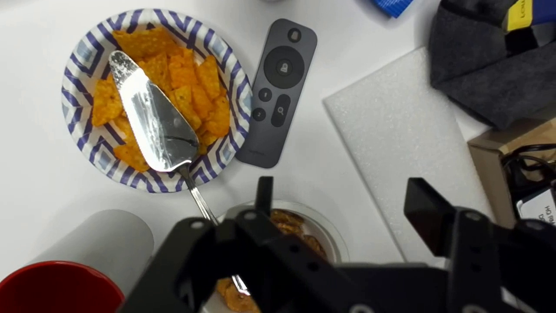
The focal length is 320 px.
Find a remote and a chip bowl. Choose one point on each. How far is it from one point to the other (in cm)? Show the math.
Remote: at (276, 93), depth ≈ 30.8 cm
Chip bowl: at (78, 96), depth ≈ 25.8 cm
Difference in the image plane ≈ 16.0 cm
Depth difference = 30.8 − 25.8 = 5.0 cm
Straight-line distance = √(difference in the image plane² + depth difference²) = √(16.0² + 5.0²) = 16.8 cm
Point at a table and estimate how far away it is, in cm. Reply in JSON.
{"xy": [356, 43], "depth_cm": 31.3}
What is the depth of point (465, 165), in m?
0.355
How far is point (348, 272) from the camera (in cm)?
9.0
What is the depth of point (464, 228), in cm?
10.8
